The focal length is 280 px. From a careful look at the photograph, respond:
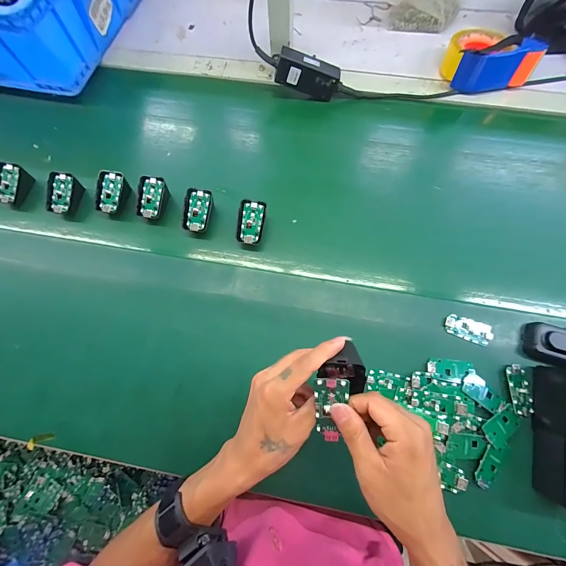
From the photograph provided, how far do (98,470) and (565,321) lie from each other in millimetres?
959

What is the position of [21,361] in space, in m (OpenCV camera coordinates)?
(-0.381, 0.115, 0.414)

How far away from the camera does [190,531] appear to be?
0.269 metres

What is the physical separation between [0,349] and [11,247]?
168mm

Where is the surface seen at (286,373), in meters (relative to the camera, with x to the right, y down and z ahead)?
(0.004, 0.082, 0.260)

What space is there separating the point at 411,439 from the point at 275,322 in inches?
9.23

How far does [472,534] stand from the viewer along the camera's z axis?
34.4 cm

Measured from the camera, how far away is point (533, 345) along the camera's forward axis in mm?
392

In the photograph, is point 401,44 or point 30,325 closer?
point 30,325

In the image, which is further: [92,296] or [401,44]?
[401,44]

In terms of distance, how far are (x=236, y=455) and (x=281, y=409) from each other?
0.066m

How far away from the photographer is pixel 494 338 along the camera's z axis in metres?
0.406

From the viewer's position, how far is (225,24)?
656 mm

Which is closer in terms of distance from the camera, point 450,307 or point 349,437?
point 349,437

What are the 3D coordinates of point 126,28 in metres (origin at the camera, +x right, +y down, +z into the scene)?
(-0.364, -0.594, 0.663)

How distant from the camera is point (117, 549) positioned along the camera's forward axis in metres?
0.280

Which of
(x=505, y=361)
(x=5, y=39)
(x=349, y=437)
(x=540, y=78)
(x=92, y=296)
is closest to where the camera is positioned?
(x=349, y=437)

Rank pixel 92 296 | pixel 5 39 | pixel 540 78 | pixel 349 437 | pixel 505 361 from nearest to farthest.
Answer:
pixel 349 437 < pixel 505 361 < pixel 92 296 < pixel 5 39 < pixel 540 78

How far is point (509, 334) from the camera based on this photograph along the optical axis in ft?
1.345

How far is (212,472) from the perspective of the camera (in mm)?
277

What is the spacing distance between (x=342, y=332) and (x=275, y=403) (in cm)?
18.9

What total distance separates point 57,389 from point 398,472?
1.477ft

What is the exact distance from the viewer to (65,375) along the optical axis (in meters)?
0.411
